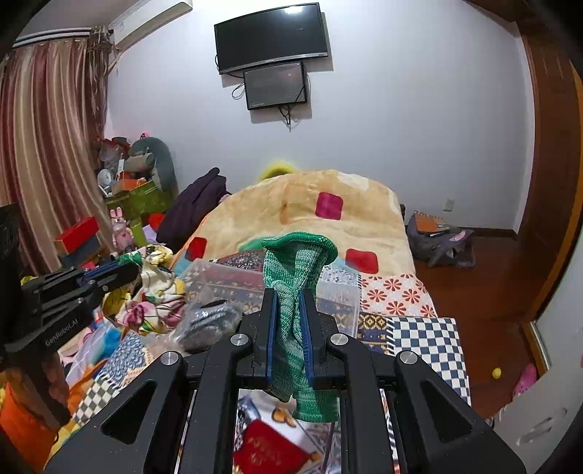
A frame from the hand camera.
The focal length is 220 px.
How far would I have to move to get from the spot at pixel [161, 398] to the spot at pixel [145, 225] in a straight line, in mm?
~1413 millimetres
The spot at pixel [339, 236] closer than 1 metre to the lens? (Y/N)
Y
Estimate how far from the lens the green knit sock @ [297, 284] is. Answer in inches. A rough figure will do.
~5 inches
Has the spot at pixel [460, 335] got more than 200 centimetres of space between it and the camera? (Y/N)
N
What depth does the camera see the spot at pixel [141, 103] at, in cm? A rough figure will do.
~140 centimetres
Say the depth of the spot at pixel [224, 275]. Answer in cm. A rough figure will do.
~35 centimetres
